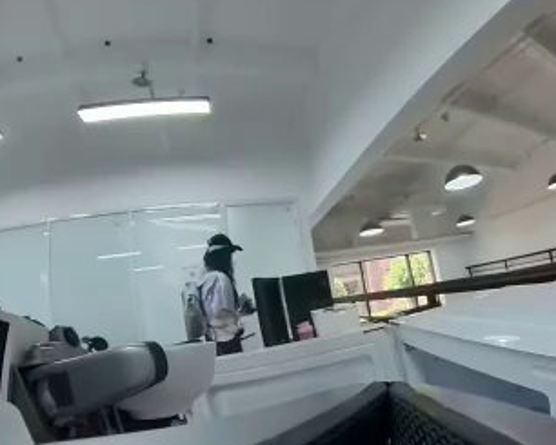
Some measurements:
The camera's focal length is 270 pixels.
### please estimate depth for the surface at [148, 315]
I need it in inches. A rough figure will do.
126in

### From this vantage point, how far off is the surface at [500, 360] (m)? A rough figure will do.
0.15m

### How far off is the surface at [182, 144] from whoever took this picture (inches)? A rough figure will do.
148in

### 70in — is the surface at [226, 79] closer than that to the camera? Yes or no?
no

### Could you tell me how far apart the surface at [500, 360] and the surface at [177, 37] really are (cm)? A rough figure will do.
348cm

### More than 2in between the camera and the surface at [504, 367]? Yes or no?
yes

